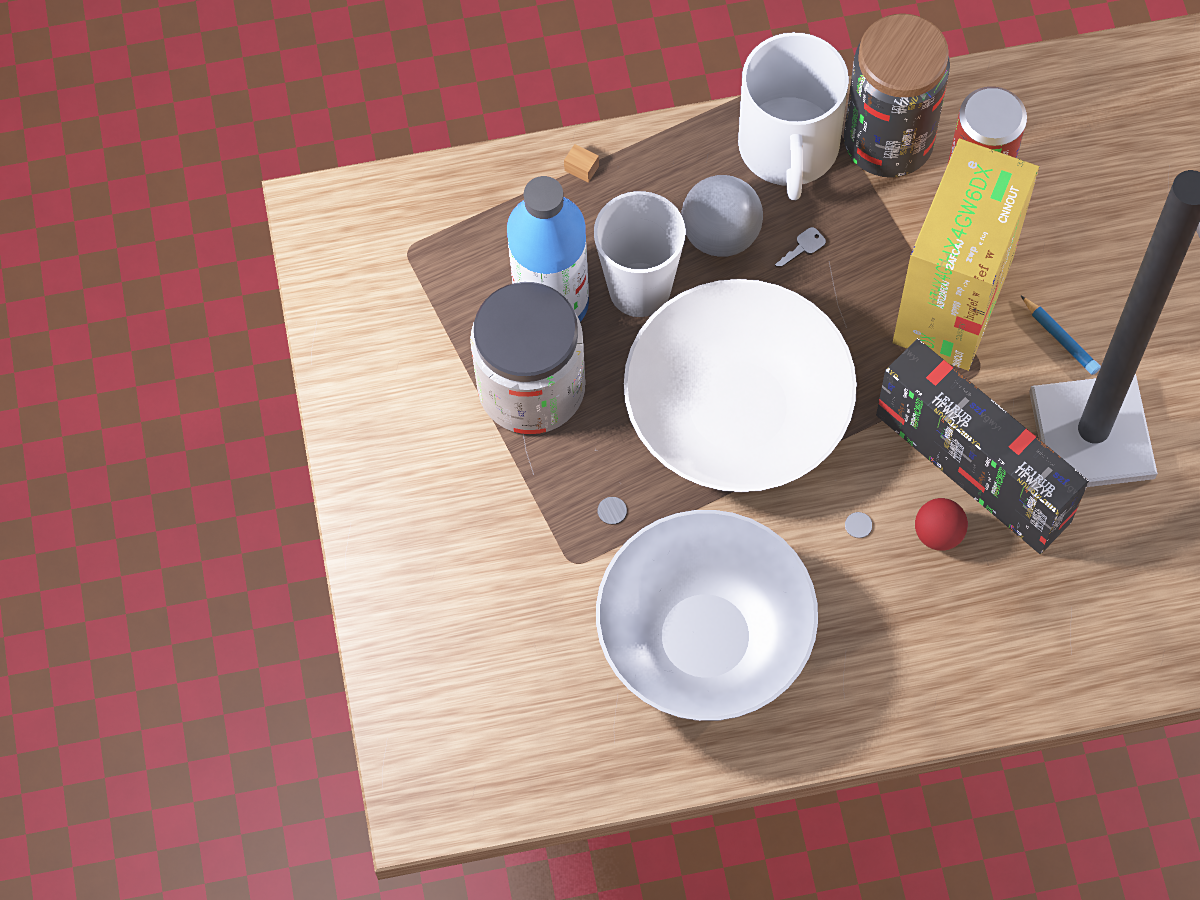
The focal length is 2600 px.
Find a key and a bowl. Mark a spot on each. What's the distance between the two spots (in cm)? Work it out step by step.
Key: pixel (804, 245), depth ≈ 214.3 cm
Bowl: pixel (740, 385), depth ≈ 209.6 cm
Offset across the image ≈ 12.9 cm
Depth offset = 214.3 - 209.6 = 4.7 cm
Total distance = sqrt(offset across the image^2 + depth offset^2) = sqrt(12.9^2 + 4.7^2) = 13.7 cm
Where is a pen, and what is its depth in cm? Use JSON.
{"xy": [1062, 337], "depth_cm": 210.2}
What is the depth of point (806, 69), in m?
2.150
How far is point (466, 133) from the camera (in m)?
3.052
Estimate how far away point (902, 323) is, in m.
2.072
